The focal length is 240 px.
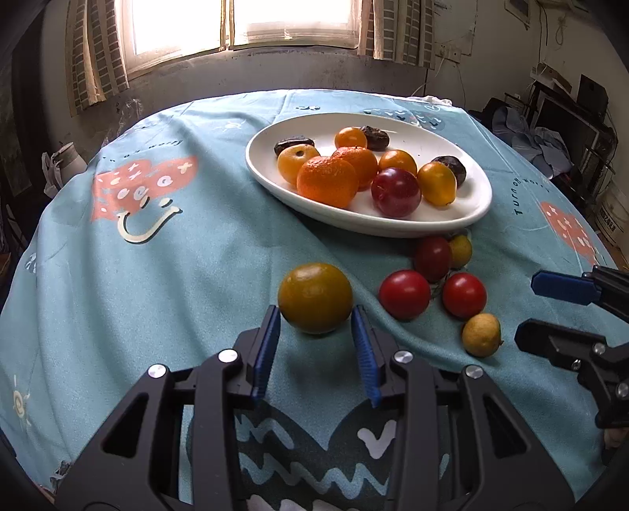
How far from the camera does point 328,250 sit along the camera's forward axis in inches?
6.46

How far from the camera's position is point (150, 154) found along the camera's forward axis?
26.2 centimetres

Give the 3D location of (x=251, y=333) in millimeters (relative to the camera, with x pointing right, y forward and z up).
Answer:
(-26, 95, -35)

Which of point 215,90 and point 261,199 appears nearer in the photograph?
point 261,199

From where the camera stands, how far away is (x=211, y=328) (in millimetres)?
126

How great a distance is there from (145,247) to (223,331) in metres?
0.105

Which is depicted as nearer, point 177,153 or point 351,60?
point 177,153

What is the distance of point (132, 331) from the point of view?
11.3 cm

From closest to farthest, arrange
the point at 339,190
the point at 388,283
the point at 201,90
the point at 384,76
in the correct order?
the point at 388,283
the point at 339,190
the point at 201,90
the point at 384,76

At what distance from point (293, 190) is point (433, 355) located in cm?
16.5

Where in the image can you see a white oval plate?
(468,212)

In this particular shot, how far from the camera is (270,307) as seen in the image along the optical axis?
0.371 feet

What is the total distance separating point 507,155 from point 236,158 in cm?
46.2

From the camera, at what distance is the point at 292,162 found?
192 mm

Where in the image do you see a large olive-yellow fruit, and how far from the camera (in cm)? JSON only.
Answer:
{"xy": [315, 298], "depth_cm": 11.2}

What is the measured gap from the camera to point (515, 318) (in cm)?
13.1

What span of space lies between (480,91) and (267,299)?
151.4 centimetres

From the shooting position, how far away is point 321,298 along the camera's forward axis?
0.367ft

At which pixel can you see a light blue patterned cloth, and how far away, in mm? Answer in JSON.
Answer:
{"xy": [157, 275], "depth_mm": 147}

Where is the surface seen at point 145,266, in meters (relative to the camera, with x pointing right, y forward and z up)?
(-0.128, 0.150, -0.013)
